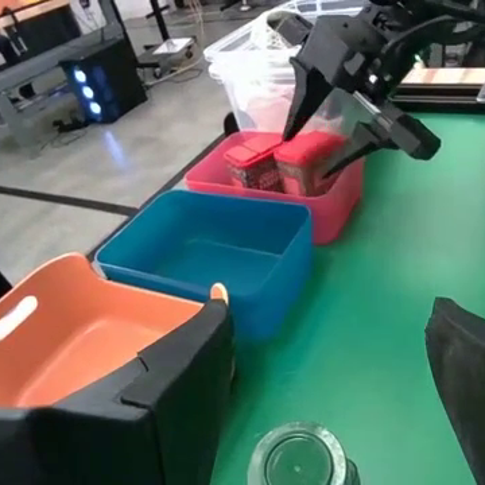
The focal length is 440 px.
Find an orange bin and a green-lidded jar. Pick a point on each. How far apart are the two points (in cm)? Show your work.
Orange bin: at (73, 324), depth ≈ 42.4 cm
Green-lidded jar: at (298, 457), depth ≈ 20.0 cm
Offset in the image plane ≈ 21.5 cm
Depth offset = 42.4 - 20.0 = 22.4 cm
Straight-line distance = sqrt(offset in the image plane^2 + depth offset^2) = sqrt(21.5^2 + 22.4^2) = 31.0 cm
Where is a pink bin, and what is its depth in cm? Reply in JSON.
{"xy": [208, 177], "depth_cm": 53.1}
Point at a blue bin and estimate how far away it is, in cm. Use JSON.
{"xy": [201, 240], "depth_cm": 52.8}
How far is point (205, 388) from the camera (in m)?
0.079
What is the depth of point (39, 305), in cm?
39.4
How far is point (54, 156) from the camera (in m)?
3.209
